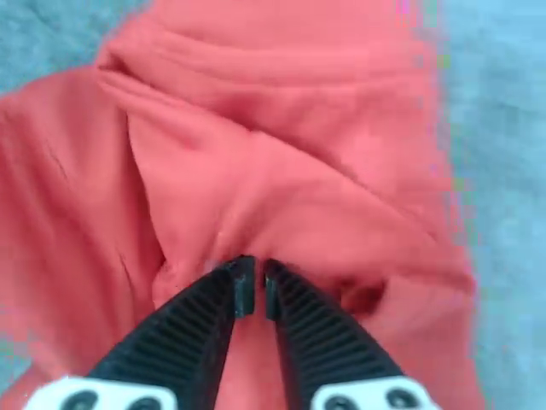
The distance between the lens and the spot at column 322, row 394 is 74 millimeters.
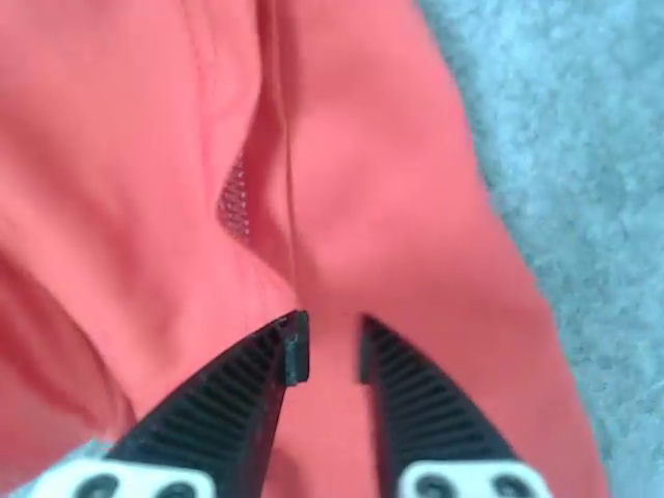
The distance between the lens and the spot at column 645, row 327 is 151 millimeters.
